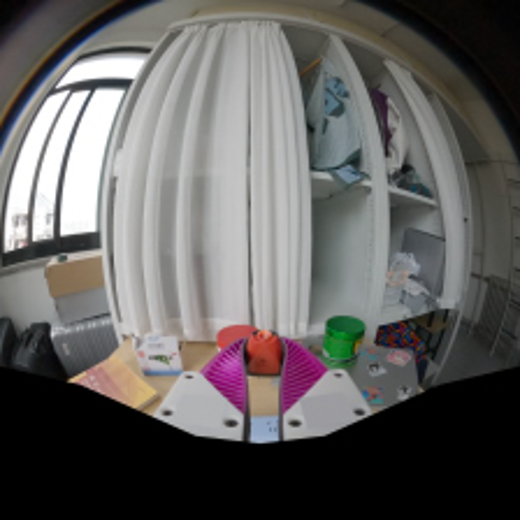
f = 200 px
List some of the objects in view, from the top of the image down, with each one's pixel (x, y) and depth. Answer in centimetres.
1. white curtain: [212, 230], 46.1 cm
2. clear plastic bag: [402, 265], 57.6 cm
3. green round container: [344, 335], 36.0 cm
4. red round lid: [226, 335], 39.1 cm
5. colorful patterned bag: [398, 335], 70.9 cm
6. white box: [159, 356], 34.7 cm
7. yellow book: [110, 377], 26.1 cm
8. gray laptop with stickers: [386, 377], 29.5 cm

